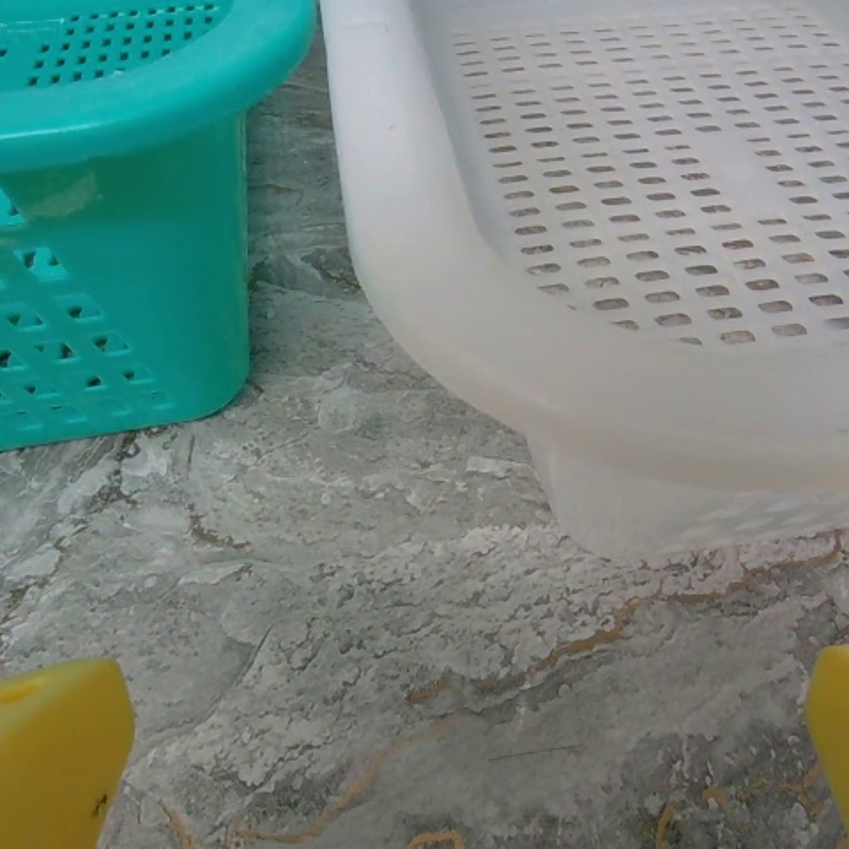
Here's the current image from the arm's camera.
What's the along-axis gap between the gripper tips and the teal basket at pixel <73, 198>?
A. 4.1 cm B. 7.6 cm
A.
What's the along-axis gap between the gripper tips and the white basket at pixel <704, 239>?
A. 8.0 cm B. 15.7 cm C. 11.2 cm
B.
How should I move, left or right, to get my gripper in line with the white basket at pixel <704, 239>?
A. right B. left
A.
Across and up/down, how far is the teal basket at pixel <73, 198> from where the TCP is pointing?
A. 6.1 cm to the left, 5.8 cm up B. 6.1 cm to the left, 5.8 cm down C. 6.1 cm to the right, 5.8 cm up D. 6.1 cm to the right, 5.8 cm down
A.
My hand camera: how far up or down to the white basket at pixel <704, 239> from my aim?
A. 3.1 cm down B. 3.1 cm up
B.
